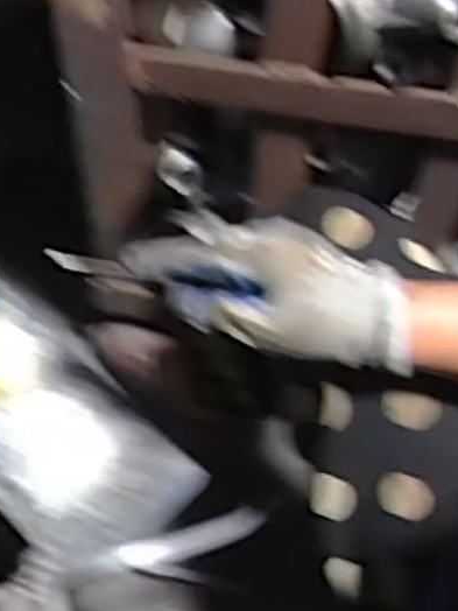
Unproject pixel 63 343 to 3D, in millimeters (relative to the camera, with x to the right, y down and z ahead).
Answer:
(-131, 30, 734)

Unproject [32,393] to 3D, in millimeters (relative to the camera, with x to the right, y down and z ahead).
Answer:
(-150, 67, 703)

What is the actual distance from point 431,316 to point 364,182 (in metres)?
0.291

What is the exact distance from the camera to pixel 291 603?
0.880 meters

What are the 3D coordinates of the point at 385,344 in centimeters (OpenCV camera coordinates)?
(8.6, 2.1, 50.8)

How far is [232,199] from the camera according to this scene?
837 millimetres

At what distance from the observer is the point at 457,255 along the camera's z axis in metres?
0.830

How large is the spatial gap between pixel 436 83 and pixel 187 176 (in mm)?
208

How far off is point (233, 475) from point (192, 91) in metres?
0.395

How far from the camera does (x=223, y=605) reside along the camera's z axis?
0.878 metres

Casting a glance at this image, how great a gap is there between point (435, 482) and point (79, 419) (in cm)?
27.8

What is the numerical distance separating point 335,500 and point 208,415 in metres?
0.355

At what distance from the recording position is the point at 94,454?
0.679m

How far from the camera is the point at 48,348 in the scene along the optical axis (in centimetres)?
72.8

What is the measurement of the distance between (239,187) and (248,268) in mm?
329

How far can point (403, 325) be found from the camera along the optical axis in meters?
0.509

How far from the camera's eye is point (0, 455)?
677 millimetres

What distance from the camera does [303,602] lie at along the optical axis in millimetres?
878
